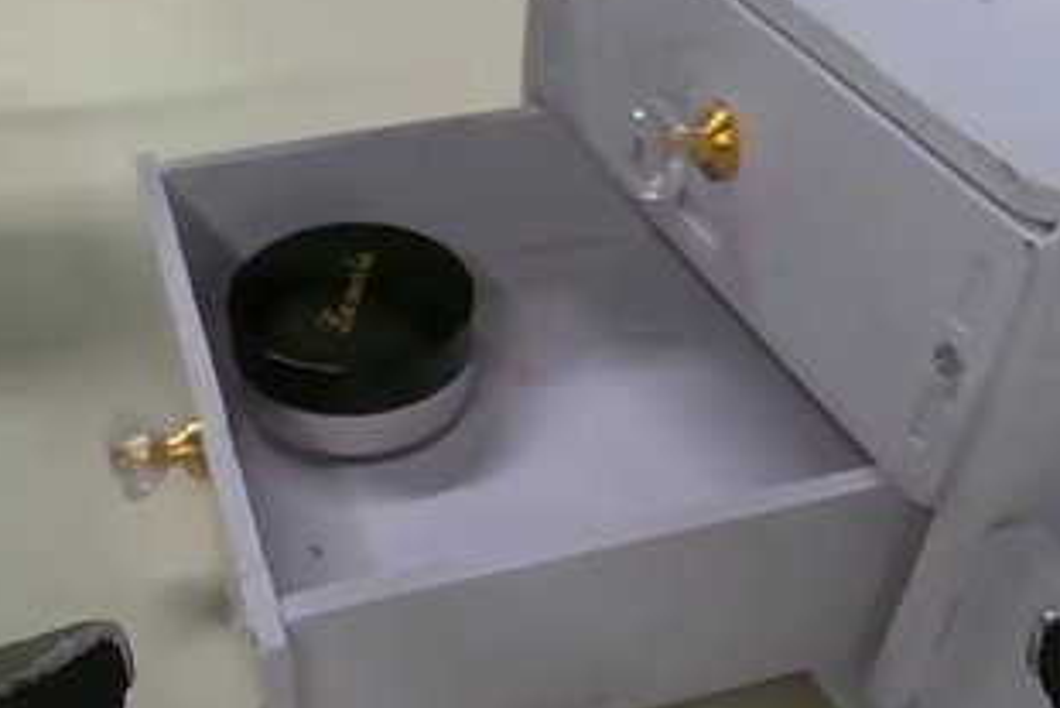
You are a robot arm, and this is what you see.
object width the compact at 347,312 (cm)	5
the gold knob at 141,456 depth from viewpoint (cm)	26
